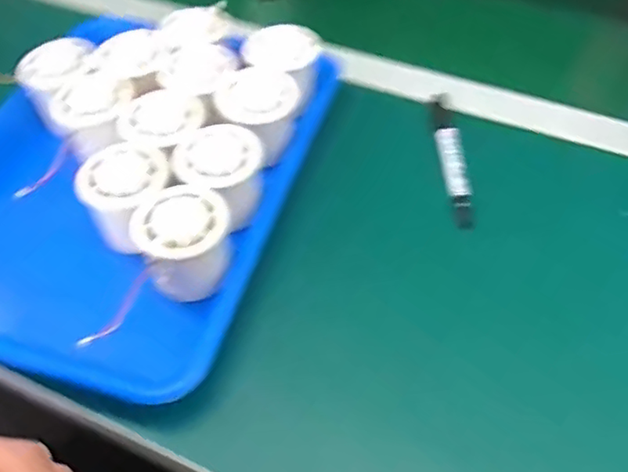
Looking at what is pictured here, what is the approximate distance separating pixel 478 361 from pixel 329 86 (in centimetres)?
26.3

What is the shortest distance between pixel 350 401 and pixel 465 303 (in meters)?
0.127

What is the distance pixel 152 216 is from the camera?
1.214ft

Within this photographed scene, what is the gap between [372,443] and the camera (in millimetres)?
501

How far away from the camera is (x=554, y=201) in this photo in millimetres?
499

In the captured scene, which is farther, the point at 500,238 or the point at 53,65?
the point at 500,238

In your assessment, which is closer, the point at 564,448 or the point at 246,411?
the point at 246,411

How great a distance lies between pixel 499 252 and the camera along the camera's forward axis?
0.507m

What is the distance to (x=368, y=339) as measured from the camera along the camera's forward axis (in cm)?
49.5

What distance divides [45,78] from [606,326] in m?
0.493

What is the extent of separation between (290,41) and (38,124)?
0.659 ft

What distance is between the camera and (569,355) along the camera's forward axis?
0.514 metres

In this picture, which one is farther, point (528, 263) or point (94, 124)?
point (528, 263)

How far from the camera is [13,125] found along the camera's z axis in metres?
0.458

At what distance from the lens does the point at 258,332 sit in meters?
0.444

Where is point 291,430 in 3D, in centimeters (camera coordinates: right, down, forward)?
(-1.8, 15.3, 47.5)

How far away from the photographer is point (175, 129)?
41.4cm

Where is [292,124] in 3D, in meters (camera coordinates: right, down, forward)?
(-0.016, -0.085, 0.458)

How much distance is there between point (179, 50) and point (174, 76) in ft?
0.100

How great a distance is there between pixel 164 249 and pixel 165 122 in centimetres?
10.7

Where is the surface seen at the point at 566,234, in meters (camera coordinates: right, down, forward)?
(0.211, -0.001, 0.505)
